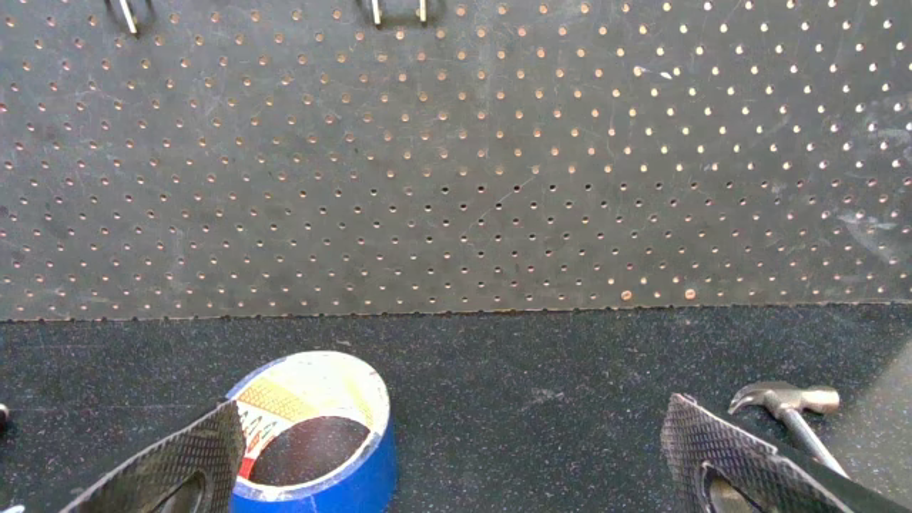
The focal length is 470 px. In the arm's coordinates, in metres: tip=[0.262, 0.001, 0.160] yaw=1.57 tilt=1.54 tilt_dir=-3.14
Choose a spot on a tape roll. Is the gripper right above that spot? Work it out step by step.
Tape roll: pixel (315, 391)
Where the gripper would land: below the picture
Error right in the picture ≈ -0.090 m
Error up in the picture ≈ 0.135 m
Picture right, in the arm's axes = (cos(yaw), sin(yaw)) = (cos(1.57), sin(1.57)) = (0.001, 1.000)
Picture up, in the arm's axes = (-sin(yaw), cos(yaw)) = (-1.000, 0.001)
Move = error right × picture right + error up × picture up = -0.090 × (0.001, 1.000) + 0.135 × (-1.000, 0.001) = (-0.135, -0.090) m
Goal = tip + move = (0.262, 0.001) + (-0.135, -0.090) = (0.127, -0.089) m
Distance to move = √((-0.135)² + (-0.090)²) = 0.162 m
Lined up (within 0.02 m)? 0.162 ≥ 0.02, so no
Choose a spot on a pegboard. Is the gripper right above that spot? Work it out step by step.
Pegboard: pixel (280, 158)
Where the gripper would land: below the picture
Error right in the picture ≈ -0.130 m
Error up in the picture ≈ 0.251 m
Picture right, in the arm's axes = (cos(yaw), sin(yaw)) = (cos(1.57), sin(1.57)) = (0.001, 1.000)
Picture up, in the arm's axes = (-sin(yaw), cos(yaw)) = (-1.000, 0.001)
Move = error right × picture right + error up × picture up = -0.130 × (0.001, 1.000) + 0.251 × (-1.000, 0.001) = (-0.251, -0.130) m
Goal = tip + move = (0.262, 0.001) + (-0.251, -0.130) = (0.011, -0.129) m
Distance to move = √((-0.251)² + (-0.130)²) = 0.283 m
Lined up (within 0.02 m)? 0.283 ≥ 0.02, so no
